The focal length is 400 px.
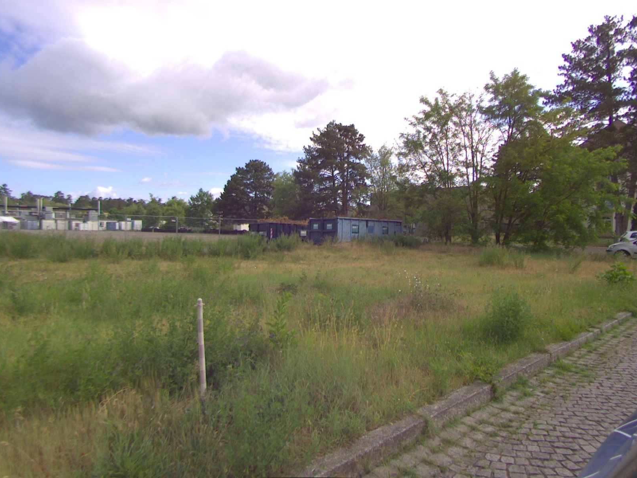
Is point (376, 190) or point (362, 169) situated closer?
point (376, 190)

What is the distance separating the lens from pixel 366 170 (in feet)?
200

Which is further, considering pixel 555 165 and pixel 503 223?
pixel 503 223

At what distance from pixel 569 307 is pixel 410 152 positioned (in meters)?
19.6

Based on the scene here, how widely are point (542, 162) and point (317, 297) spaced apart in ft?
59.5

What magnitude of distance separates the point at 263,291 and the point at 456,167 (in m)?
22.8

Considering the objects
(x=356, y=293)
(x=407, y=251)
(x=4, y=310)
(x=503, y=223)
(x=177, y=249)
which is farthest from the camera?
(x=503, y=223)

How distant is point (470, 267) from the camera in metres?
14.8

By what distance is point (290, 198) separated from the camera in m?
78.3

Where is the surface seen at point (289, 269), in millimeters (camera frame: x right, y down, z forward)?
(-916, 923, 12368)

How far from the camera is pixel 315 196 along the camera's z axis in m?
59.5

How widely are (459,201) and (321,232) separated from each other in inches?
338

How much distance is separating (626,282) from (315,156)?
55874 millimetres

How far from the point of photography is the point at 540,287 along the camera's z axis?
8.71m

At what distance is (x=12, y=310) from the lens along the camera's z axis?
569 cm

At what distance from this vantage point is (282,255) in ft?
48.4

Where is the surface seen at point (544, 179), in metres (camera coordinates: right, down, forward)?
(11.88, -3.01, 21.01)

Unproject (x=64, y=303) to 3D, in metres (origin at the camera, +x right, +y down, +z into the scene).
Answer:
(-3.90, 0.95, 5.99)

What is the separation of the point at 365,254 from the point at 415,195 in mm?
7198

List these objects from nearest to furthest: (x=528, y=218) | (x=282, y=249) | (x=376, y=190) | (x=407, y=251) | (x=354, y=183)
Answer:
1. (x=282, y=249)
2. (x=407, y=251)
3. (x=528, y=218)
4. (x=376, y=190)
5. (x=354, y=183)

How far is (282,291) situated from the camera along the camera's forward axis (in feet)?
26.7

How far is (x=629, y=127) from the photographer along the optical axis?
39540 mm

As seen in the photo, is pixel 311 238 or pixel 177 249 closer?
pixel 177 249
